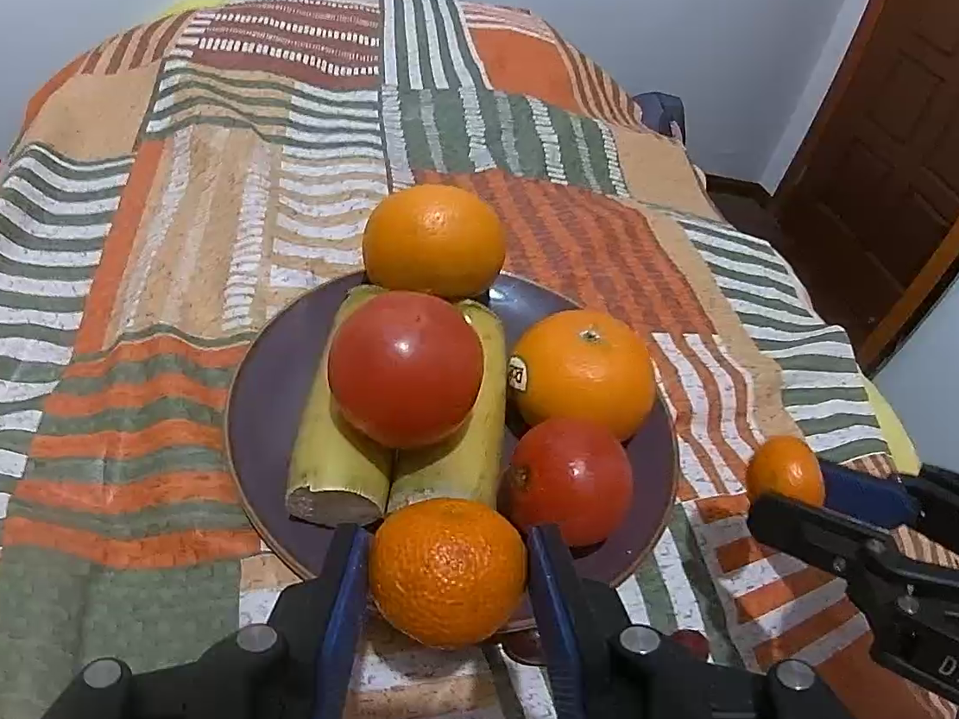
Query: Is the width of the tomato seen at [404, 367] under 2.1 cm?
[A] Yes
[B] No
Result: [B] No
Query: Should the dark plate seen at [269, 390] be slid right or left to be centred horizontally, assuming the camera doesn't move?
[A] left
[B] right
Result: [B] right
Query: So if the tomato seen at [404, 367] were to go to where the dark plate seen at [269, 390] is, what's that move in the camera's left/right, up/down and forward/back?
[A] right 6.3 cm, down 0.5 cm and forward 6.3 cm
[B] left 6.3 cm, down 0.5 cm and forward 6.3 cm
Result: [B] left 6.3 cm, down 0.5 cm and forward 6.3 cm
